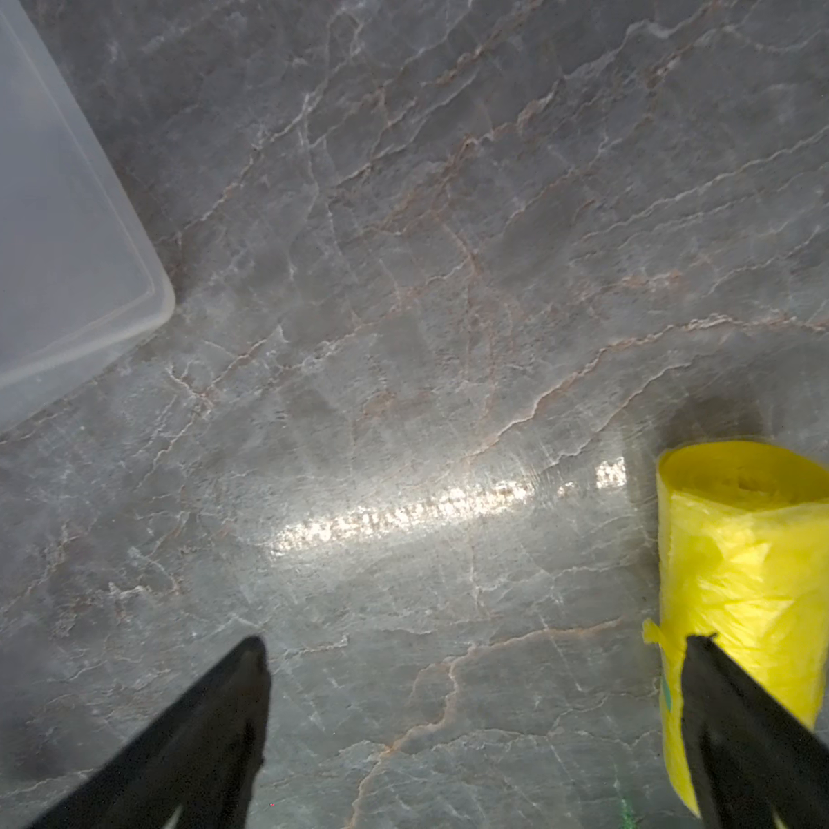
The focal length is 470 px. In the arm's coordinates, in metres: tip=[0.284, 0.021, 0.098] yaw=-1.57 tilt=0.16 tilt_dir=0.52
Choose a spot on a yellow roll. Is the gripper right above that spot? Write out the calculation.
Yellow roll: at (754, 508)
Going straight down, the gripper lands at: (491, 468)
Error right in the image ≈ 0.073 m
Error up in the image ≈ 0.015 m, ignoring height (the point only appears below the landing spot because of the viewpoint)
Image right, in the arm's axes = (cos(yaw), sin(yaw)) = (cos(-1.57), sin(-1.57)) = (0.001, -1.000)
Image up, in the arm's axes = (-sin(yaw), cos(yaw)) = (1.000, 0.001)
Move = error right × image right + error up × image up = 0.073 × (0.001, -1.000) + 0.015 × (1.000, 0.001) = (0.015, -0.073) m
Target = tip + move = (0.284, 0.021) + (0.015, -0.073) = (0.299, -0.052) m
Length of the move = √(0.015² + (-0.073)²) = 0.075 m
Lined up (within 0.02 m)? 0.075 ≥ 0.02, so no
